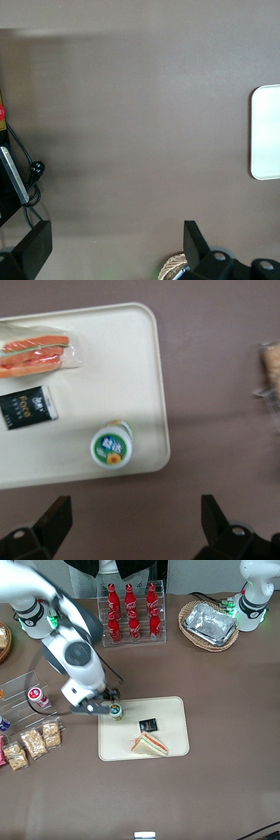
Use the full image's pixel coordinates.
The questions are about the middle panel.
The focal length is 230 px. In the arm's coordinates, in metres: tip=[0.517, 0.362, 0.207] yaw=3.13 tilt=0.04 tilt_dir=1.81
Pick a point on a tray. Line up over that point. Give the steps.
Tray: at (132, 350)
Spot straight below the gripper: (145, 429)
Offset right in the image: about -0.018 m
Offset up in the image: about 0.129 m
Image right, in the arm's axes = (cos(yaw), sin(yaw)) = (cos(3.13), sin(3.13)) = (-1.000, 0.012)
Image up, in the arm's axes = (-sin(yaw), cos(yaw)) = (-0.012, -1.000)
Move = offset right * image right + offset up * image up = -0.018 * (-1.000, 0.012) + 0.129 * (-0.012, -1.000) = (0.016, -0.129) m
Target = tip + move = (0.517, 0.362) + (0.016, -0.129) = (0.533, 0.233) m
Length of the move = sqrt(0.016^2 + (-0.129)^2) = 0.130 m
Already lined up (within 0.02 m)? 0.130 >= 0.02, so no
